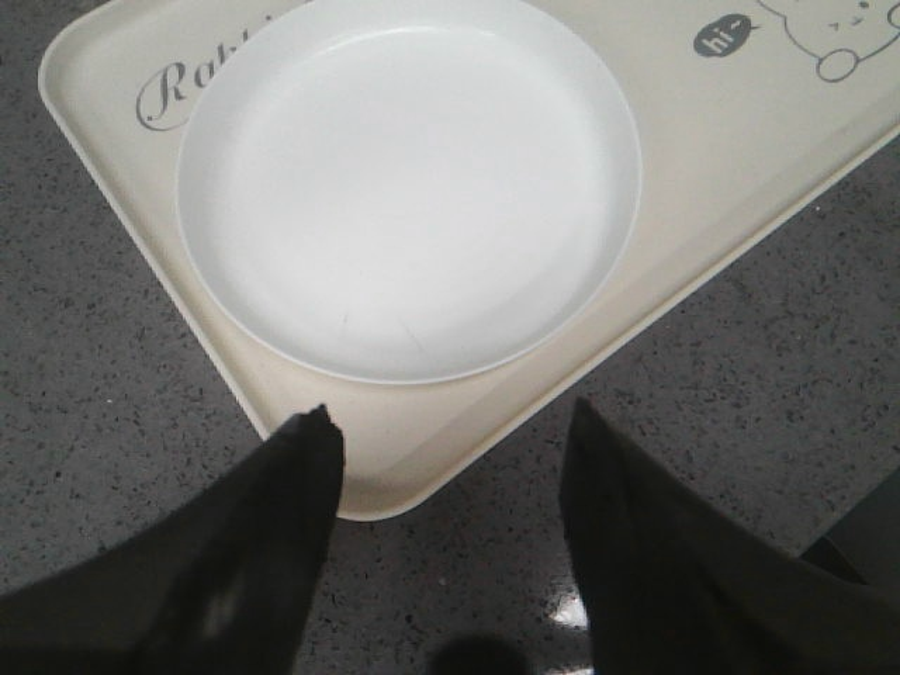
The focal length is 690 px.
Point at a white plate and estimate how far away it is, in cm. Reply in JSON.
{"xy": [411, 172], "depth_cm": 29.5}
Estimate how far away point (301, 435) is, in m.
0.11
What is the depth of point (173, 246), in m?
0.28
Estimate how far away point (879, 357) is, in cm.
25.9
